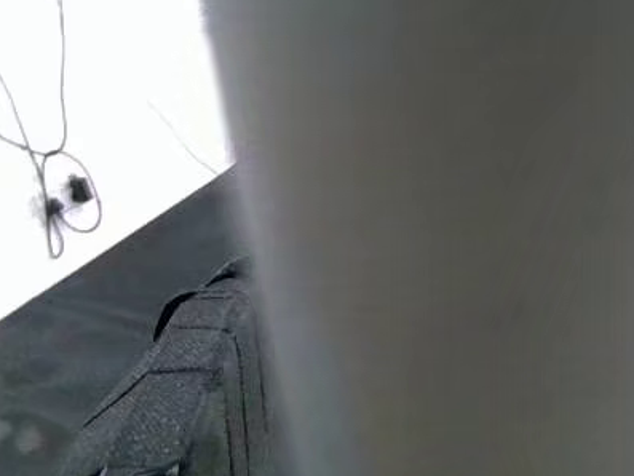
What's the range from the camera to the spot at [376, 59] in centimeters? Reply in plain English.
About 4.1 cm.
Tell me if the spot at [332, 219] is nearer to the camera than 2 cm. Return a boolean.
False
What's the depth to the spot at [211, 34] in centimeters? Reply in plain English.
Around 4.7 cm.
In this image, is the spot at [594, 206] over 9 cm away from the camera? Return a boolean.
False
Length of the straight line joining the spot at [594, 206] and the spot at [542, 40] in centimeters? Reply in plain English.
They're about 1.2 cm apart.
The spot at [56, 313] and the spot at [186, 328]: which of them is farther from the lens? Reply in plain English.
The spot at [56, 313], it's more distant.
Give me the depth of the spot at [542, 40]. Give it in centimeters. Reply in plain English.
Close to 3.9 cm.
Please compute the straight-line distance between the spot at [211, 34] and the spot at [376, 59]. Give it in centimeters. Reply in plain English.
~1.4 cm
